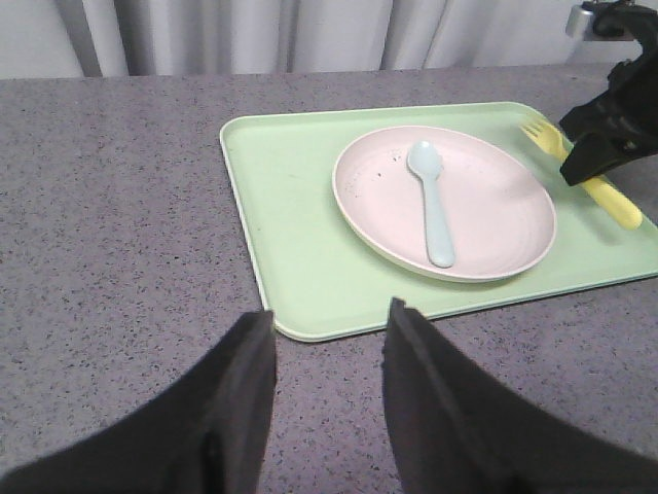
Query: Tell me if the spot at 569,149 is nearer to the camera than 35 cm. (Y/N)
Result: N.
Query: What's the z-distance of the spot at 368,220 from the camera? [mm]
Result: 441
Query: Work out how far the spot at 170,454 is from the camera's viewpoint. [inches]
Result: 2.5
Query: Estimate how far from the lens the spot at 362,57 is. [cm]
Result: 64.6
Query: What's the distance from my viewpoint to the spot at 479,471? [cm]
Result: 6.3
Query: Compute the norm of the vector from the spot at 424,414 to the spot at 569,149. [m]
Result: 0.497
